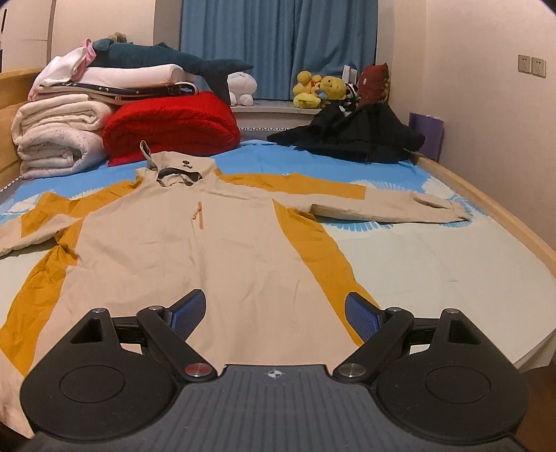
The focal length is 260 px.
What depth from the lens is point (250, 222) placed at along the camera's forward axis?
544mm

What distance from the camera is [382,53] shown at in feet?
4.46

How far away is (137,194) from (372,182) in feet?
2.39

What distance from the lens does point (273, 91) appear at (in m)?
1.94

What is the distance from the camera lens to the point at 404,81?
52.33 inches

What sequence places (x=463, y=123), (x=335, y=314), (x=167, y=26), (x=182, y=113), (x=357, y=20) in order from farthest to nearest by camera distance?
1. (x=357, y=20)
2. (x=167, y=26)
3. (x=463, y=123)
4. (x=182, y=113)
5. (x=335, y=314)

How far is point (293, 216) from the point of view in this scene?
1.870 feet

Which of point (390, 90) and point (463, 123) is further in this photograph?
point (390, 90)

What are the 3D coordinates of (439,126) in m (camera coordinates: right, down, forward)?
(0.965, -0.639, 1.230)

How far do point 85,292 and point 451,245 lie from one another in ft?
2.53

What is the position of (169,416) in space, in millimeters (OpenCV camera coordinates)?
(-21, 36, 39)

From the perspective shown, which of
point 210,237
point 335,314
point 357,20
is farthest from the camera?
point 357,20

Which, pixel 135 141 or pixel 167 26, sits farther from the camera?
pixel 167 26

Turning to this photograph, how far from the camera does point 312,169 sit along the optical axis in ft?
2.93

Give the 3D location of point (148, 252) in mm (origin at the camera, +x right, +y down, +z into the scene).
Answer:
(-238, 35, 441)

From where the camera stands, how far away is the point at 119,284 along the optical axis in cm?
36.6

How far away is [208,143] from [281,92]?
4.316ft

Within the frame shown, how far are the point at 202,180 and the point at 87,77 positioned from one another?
0.89m

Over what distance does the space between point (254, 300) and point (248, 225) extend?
0.20 meters

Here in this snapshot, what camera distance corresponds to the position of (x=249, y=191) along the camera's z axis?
2.127 feet

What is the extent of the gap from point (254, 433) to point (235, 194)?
62.8cm

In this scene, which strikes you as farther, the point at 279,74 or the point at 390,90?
the point at 279,74

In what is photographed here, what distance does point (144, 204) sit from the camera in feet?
1.87
